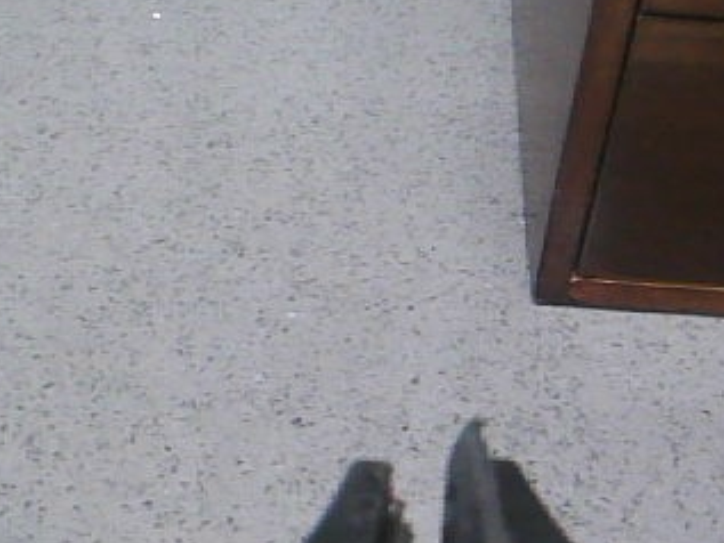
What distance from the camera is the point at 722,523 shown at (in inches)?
12.62

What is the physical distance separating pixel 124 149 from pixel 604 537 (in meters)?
0.237

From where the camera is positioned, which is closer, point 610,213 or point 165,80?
point 610,213

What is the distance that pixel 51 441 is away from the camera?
1.104 ft

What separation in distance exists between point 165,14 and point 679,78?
0.270 m

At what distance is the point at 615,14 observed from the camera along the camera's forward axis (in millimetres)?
307

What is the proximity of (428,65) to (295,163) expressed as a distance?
0.297 ft

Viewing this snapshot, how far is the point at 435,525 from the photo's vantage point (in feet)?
1.077

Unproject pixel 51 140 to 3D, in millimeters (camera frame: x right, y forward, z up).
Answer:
(-119, 441, 50)

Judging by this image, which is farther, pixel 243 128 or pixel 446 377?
pixel 243 128

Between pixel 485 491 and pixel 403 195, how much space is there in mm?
322

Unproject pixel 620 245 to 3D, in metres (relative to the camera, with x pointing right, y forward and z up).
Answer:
(0.085, 0.363, 0.009)

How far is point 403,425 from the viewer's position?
34.4 centimetres

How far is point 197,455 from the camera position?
1.097ft

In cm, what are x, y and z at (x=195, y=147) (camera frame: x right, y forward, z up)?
(-6.5, 44.2, 4.8)

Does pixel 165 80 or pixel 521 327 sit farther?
pixel 165 80

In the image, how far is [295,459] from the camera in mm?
334

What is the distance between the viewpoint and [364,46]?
49.8cm

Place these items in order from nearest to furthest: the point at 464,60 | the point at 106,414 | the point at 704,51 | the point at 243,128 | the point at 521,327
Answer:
the point at 704,51, the point at 106,414, the point at 521,327, the point at 243,128, the point at 464,60

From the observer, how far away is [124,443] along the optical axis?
336 mm

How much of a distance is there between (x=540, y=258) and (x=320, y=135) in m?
0.119

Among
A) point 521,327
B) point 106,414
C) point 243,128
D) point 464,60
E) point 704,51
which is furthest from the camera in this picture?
point 464,60

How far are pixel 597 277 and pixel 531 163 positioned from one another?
56 mm
